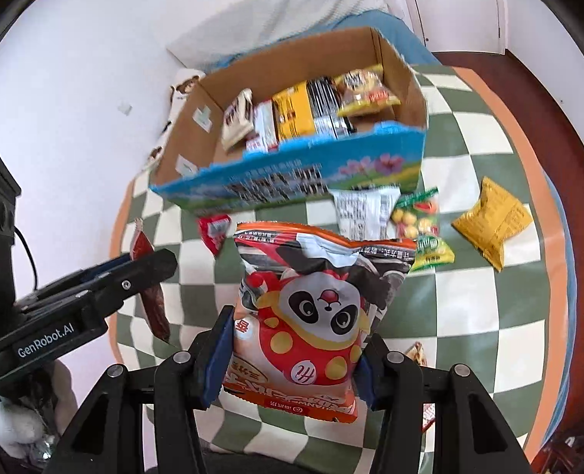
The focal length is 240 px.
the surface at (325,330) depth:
0.083 metres.
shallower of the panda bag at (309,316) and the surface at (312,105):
The panda bag at (309,316).
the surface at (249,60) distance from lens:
0.323 metres.
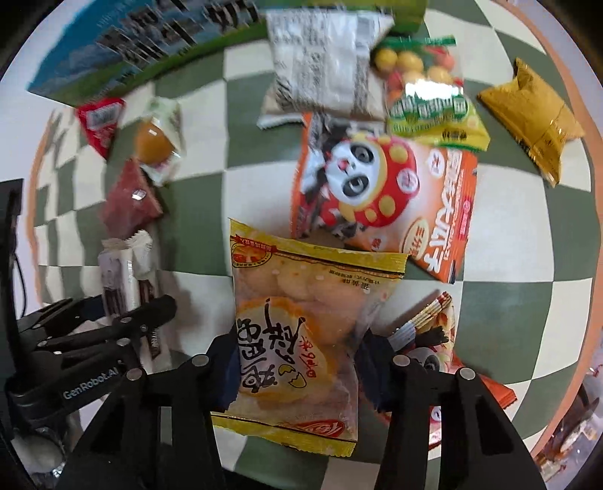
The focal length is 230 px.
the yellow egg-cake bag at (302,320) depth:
0.105 metres.
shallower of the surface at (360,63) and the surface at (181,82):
The surface at (360,63).
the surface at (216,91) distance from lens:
0.151 metres.
